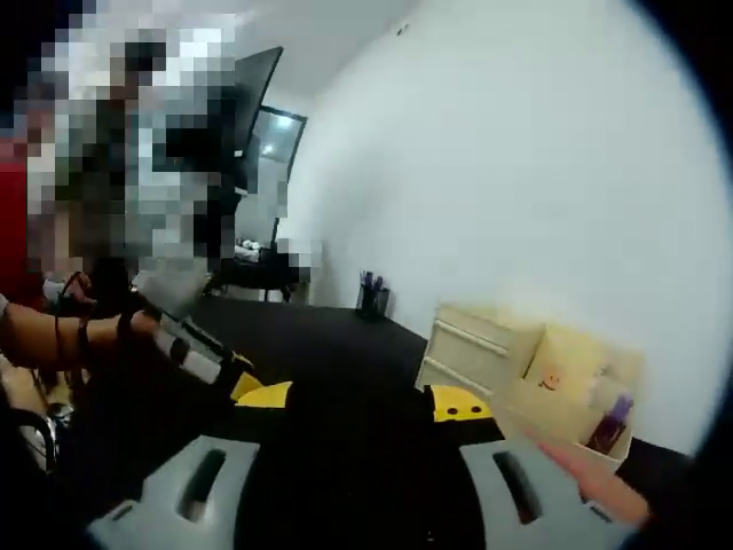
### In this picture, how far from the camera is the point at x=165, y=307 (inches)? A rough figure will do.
6 inches

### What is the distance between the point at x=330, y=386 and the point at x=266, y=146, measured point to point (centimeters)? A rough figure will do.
255 centimeters

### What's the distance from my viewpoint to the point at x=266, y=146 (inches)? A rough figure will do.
84 inches

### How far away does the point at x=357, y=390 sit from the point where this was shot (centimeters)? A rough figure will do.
33 centimeters

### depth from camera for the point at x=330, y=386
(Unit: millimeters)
321 millimeters

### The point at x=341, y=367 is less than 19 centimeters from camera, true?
nope

